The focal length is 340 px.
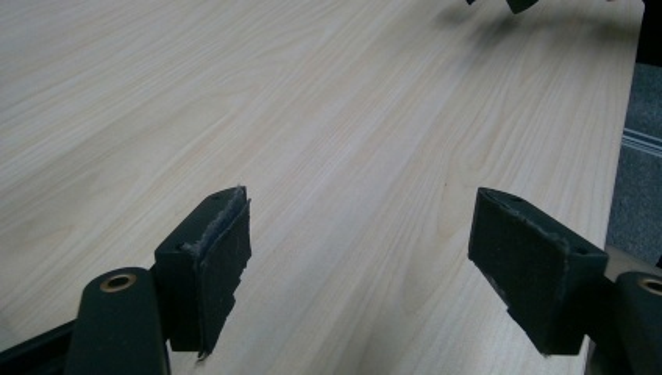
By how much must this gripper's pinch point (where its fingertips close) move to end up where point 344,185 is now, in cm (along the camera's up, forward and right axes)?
(0.8, 7.8, -0.2)

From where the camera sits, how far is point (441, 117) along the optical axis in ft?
0.730

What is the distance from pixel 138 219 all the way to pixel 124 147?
0.061m

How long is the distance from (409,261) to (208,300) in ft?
0.362

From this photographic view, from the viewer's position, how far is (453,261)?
0.159 m

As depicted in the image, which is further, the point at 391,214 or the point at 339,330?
the point at 391,214

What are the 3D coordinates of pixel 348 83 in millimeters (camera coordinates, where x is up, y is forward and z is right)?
(76, 249, 14)

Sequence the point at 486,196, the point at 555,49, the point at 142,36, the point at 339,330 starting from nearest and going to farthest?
the point at 486,196
the point at 339,330
the point at 555,49
the point at 142,36

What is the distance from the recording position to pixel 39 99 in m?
0.247

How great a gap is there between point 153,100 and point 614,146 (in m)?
0.305

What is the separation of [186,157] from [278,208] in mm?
72

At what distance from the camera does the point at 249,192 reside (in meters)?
0.189

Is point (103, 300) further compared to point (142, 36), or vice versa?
point (142, 36)

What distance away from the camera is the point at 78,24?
0.317 meters

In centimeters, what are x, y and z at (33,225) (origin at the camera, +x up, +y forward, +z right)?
(-2.1, 17.9, -15.8)

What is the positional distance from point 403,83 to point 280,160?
0.365ft

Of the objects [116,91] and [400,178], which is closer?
[400,178]

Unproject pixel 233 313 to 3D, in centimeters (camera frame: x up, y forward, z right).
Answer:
(-5.5, 14.8, -4.2)

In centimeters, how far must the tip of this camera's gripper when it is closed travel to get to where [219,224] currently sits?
5.0

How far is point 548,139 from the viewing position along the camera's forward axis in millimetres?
208

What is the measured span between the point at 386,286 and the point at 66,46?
33.6 centimetres

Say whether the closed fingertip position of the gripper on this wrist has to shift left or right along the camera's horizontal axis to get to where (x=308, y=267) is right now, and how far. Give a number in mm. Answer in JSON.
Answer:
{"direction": "left", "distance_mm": 21}

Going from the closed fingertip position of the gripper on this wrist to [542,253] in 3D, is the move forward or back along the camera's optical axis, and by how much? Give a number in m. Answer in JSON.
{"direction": "back", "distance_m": 0.042}

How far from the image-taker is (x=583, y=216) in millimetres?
172

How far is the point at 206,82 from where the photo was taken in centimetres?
25.5

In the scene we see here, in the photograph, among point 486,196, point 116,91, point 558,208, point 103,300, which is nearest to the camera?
point 103,300

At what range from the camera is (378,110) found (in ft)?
0.753
